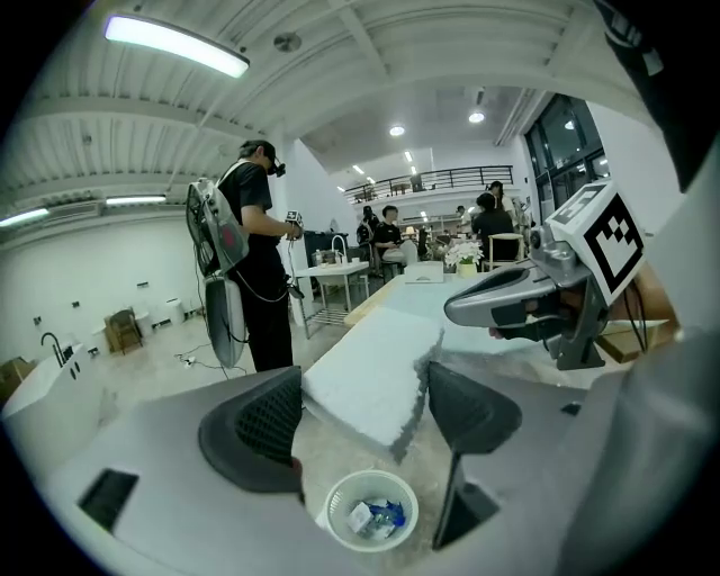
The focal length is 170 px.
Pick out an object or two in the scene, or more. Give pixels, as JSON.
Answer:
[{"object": "bin", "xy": [333, 512]}, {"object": "white slab", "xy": [365, 377]}]

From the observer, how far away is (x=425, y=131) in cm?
485.3

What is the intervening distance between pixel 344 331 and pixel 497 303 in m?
1.958

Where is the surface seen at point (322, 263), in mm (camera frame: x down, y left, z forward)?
(-249, 498, 1969)

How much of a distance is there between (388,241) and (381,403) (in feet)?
8.359

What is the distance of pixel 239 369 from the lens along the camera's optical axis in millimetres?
1298

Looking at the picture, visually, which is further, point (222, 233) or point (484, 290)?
point (222, 233)

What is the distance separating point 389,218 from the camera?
8.120 feet

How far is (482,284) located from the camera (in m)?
0.161

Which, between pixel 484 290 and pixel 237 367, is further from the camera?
pixel 237 367

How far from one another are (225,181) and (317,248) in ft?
6.977

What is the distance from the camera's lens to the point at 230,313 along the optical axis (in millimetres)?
601

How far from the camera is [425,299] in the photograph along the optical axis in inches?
22.71

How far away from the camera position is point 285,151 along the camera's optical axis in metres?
1.739

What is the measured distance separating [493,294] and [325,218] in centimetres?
423.8

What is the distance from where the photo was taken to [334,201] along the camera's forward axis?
14.387 feet

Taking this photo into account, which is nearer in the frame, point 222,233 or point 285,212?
point 222,233

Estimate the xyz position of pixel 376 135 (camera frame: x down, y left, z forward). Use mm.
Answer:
(-5824, -464, 5345)
